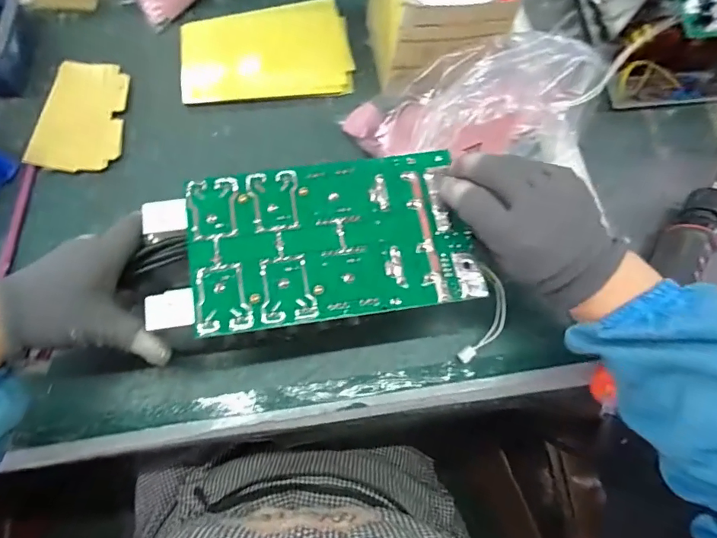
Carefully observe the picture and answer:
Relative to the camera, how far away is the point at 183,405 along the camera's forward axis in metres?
0.36

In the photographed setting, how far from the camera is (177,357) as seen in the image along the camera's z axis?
37.2 cm

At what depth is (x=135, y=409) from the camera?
35.7 centimetres

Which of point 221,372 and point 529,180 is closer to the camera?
point 529,180

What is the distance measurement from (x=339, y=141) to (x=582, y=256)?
0.26m

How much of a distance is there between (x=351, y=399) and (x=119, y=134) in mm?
347

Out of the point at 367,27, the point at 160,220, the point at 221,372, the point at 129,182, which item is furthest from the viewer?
the point at 367,27

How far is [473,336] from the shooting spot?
1.349ft

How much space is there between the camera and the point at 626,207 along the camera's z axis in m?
0.48

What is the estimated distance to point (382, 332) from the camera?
16.41 inches

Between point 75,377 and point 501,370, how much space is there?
366 millimetres

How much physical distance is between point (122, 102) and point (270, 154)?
0.531 ft

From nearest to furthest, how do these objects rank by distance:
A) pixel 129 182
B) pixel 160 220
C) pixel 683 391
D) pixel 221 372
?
pixel 683 391, pixel 160 220, pixel 221 372, pixel 129 182

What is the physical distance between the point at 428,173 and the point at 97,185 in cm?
31.9

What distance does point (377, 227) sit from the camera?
34.3 cm

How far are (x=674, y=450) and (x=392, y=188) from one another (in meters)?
0.26

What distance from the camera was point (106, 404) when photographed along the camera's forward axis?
13.95 inches

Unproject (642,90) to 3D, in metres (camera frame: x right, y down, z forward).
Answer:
(0.288, -0.181, 0.506)

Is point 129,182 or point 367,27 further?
point 367,27

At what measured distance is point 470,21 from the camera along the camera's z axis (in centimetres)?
40.6

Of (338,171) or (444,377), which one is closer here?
(338,171)

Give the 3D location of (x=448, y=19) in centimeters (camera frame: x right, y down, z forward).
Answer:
(7.4, -21.1, 40.5)

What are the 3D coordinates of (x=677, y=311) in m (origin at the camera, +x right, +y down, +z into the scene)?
(0.202, 0.029, 0.310)
